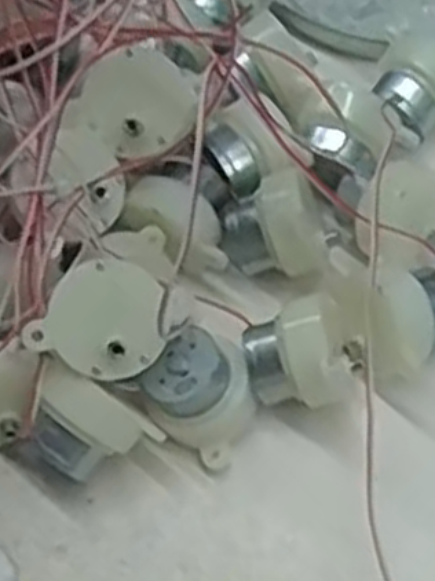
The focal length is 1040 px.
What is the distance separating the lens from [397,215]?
31.2 cm

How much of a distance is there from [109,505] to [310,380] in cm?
6.9

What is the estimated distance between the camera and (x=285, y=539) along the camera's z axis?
0.945 ft

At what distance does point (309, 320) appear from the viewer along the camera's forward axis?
0.291 m

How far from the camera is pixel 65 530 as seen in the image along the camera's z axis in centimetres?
29.9

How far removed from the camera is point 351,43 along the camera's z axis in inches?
15.40

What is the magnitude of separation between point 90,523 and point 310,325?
85mm

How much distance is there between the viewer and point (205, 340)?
296 millimetres

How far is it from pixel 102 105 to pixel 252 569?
142 millimetres

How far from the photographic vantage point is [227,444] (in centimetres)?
30.3

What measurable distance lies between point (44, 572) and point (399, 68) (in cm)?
19.8

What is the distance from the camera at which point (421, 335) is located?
0.297 metres

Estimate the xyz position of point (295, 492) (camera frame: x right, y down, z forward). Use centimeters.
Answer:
(2.2, 5.8, 29.5)

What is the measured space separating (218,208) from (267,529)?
0.342ft

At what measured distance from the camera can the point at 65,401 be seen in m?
0.286

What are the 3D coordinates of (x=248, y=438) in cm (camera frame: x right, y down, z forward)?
(0.9, 4.4, 30.5)

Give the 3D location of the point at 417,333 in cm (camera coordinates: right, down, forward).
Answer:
(5.7, 1.2, 29.6)

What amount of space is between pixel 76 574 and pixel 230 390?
6.8 cm
